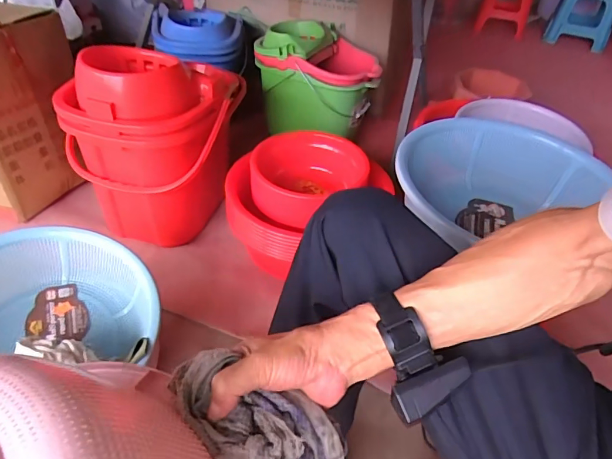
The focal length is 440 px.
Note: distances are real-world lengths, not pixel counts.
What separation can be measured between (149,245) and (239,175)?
27.4 centimetres

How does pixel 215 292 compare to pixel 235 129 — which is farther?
pixel 235 129

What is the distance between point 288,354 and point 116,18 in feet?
5.981

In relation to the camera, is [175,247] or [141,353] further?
[175,247]

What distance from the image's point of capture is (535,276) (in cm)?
35.8

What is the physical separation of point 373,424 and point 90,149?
28.19 inches

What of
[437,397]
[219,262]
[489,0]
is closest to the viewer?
[437,397]

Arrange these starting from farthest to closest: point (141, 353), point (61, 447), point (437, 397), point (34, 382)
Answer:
point (141, 353) > point (437, 397) > point (34, 382) > point (61, 447)

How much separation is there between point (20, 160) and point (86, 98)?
0.994ft

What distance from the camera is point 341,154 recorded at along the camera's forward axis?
0.978 meters

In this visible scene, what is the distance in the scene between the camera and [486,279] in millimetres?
366

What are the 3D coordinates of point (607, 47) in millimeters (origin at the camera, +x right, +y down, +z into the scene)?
(1609, -968, 2226)

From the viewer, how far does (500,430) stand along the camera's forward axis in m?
0.368

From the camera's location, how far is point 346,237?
1.433 ft

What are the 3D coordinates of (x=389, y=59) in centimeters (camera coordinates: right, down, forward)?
(29.8, -60.6, 152.4)

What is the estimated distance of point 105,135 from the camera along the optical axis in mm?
807

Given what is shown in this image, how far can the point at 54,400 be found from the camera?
265 millimetres

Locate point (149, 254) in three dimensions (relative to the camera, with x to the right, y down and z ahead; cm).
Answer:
(-34.3, 5.3, 98.7)

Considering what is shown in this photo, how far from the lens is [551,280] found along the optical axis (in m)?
0.359

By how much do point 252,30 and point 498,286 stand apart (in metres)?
1.290

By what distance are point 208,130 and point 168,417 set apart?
2.015ft

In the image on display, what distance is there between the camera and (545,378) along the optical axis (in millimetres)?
376
